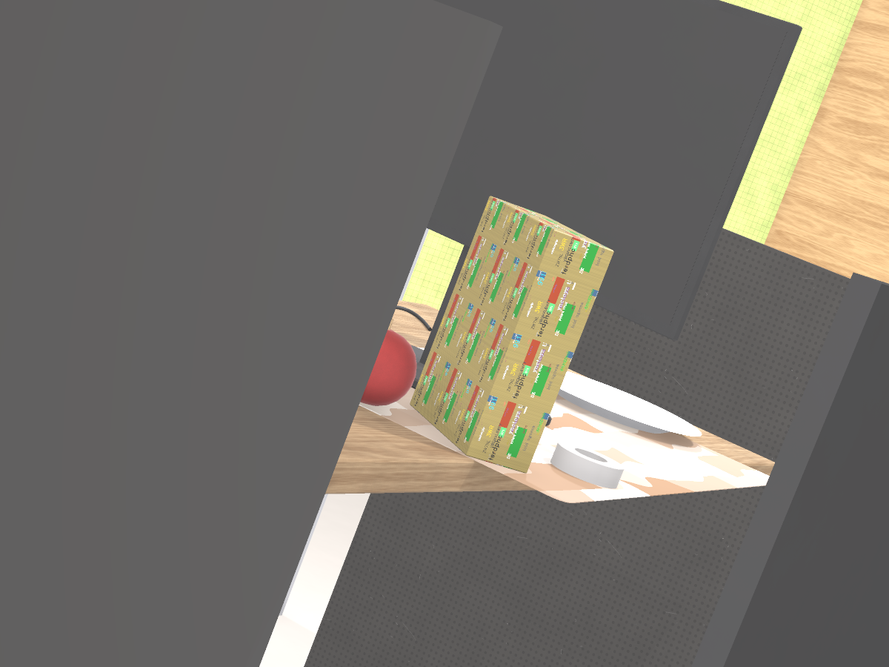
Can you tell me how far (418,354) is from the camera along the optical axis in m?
2.089

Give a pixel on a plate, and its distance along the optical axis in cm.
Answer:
(621, 407), 233.8 cm

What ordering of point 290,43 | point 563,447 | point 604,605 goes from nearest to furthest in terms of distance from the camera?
point 290,43
point 563,447
point 604,605

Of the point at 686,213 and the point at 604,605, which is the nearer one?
the point at 686,213

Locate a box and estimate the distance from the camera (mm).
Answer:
[510,333], 1675 mm

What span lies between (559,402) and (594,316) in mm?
418

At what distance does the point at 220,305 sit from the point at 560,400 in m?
0.802

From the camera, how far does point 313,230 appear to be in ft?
4.775

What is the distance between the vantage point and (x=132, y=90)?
1540 millimetres

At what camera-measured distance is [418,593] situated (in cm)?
270.4

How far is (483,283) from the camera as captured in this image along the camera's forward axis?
1755 millimetres

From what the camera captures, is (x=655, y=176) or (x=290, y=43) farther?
(x=655, y=176)

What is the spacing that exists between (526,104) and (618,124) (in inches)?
4.52

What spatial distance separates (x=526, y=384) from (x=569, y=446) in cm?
14.7

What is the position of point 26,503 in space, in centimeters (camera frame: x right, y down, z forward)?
(-33.1, 13.5, 156.4)

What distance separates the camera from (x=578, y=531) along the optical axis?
102.37 inches

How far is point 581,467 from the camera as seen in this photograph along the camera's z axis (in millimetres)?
1779

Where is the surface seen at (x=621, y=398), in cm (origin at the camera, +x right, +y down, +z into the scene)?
(21.2, 7.8, 236.6)

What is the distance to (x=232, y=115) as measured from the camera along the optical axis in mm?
1495
